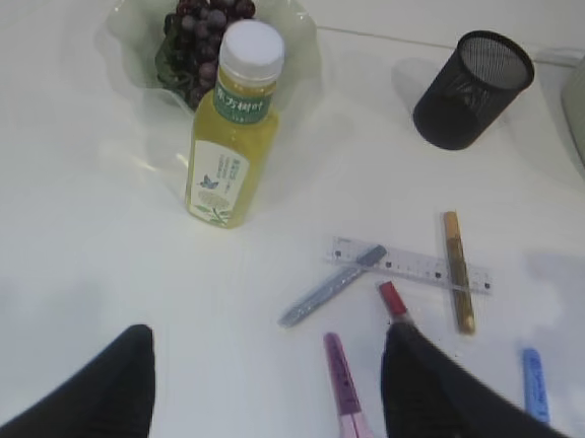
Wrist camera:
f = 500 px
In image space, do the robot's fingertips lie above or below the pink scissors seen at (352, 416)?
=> The robot's fingertips appear above the pink scissors seen at (352, 416) in the photo.
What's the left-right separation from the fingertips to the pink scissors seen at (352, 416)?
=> Something like 7 cm to the right.
